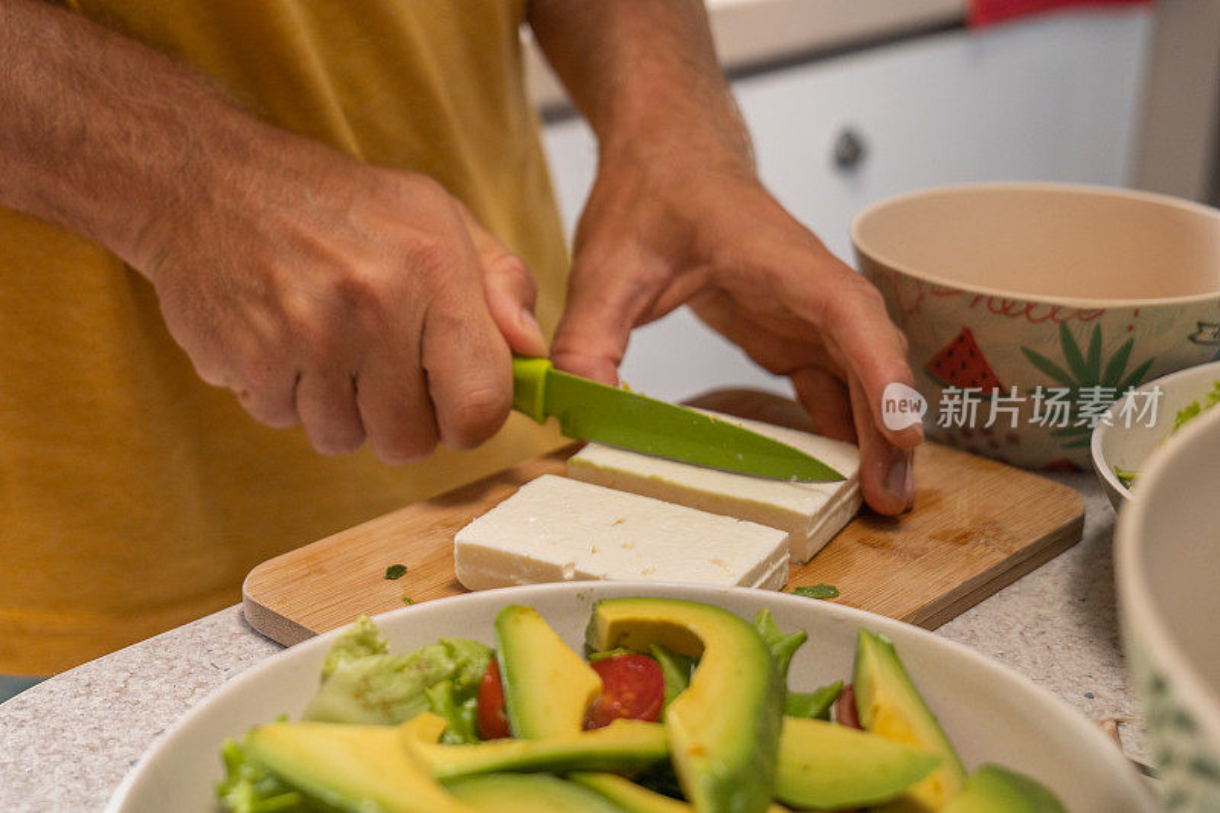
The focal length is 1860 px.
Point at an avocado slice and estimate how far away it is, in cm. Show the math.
Location: (536, 752)
Edges: (407, 749), (667, 749)
Size in the image = 667 - 407 = 260 px
Actual size: about 5.9 cm
Depth = focal length * actual size / size in the image = 1860 * 5.9 / 260 = 42.2 cm
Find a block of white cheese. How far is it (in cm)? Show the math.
Location: (612, 542)
Edges: (456, 536), (786, 551)
Size in the image = sqrt((786 - 456)^2 + (551 - 536)^2) = 330 px
Actual size: about 11.5 cm
Depth = focal length * actual size / size in the image = 1860 * 11.5 / 330 = 64.8 cm
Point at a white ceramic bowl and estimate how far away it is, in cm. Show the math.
Location: (831, 642)
Edges: (191, 711), (1121, 757)
Size in the image = sqrt((1121 - 191)^2 + (757 - 711)^2) = 931 px
Actual size: about 22.9 cm
Depth = focal length * actual size / size in the image = 1860 * 22.9 / 931 = 45.8 cm
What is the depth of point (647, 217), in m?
0.83
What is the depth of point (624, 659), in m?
0.48
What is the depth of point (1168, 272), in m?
0.79
